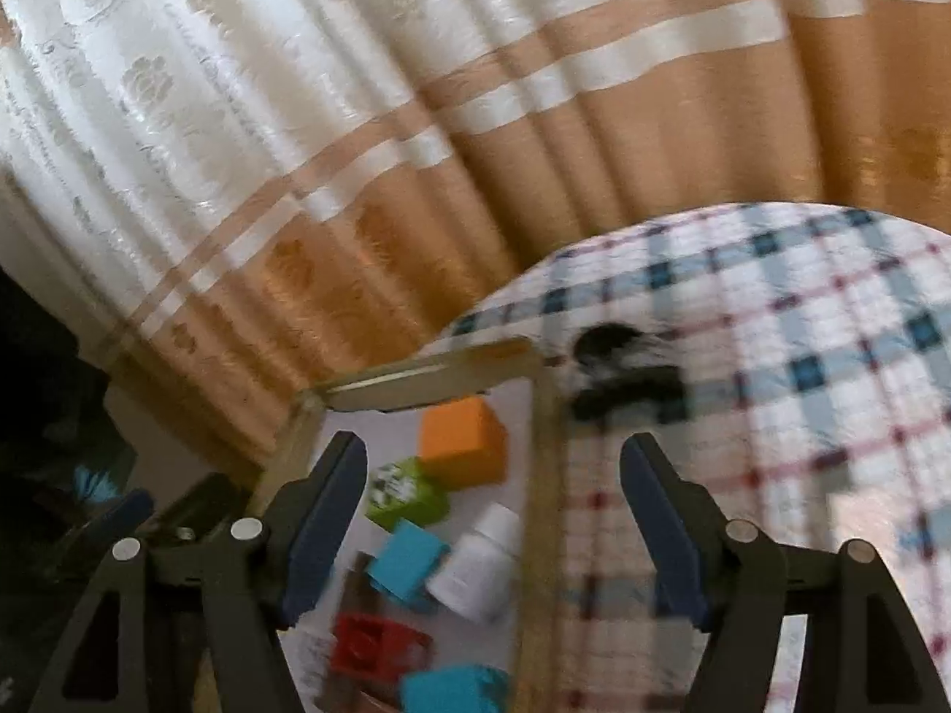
Which side of the image has the plaid cloth at x=852, y=353 in it, left or right?
A) left B) right
B
Is the plaid cloth at x=852, y=353 neither right of the centre nor in the exact middle of the photo?
A) yes B) no
B
